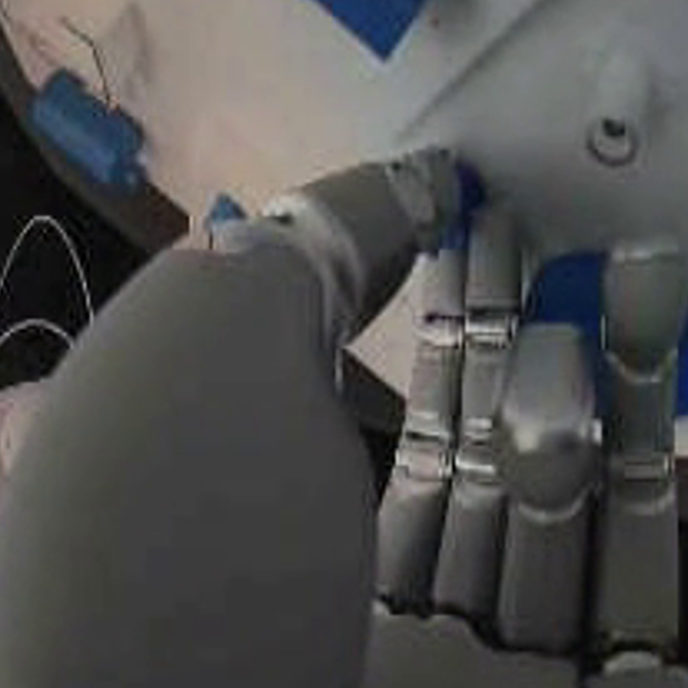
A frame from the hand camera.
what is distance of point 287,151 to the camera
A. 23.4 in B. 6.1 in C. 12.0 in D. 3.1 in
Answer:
B
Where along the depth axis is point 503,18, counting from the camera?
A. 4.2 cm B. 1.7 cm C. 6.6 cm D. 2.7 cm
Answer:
C
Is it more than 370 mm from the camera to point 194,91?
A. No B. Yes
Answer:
A
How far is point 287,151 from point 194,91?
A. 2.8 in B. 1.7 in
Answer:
B
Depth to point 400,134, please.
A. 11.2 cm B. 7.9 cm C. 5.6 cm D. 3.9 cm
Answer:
A
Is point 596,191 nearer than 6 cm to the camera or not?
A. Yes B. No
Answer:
B
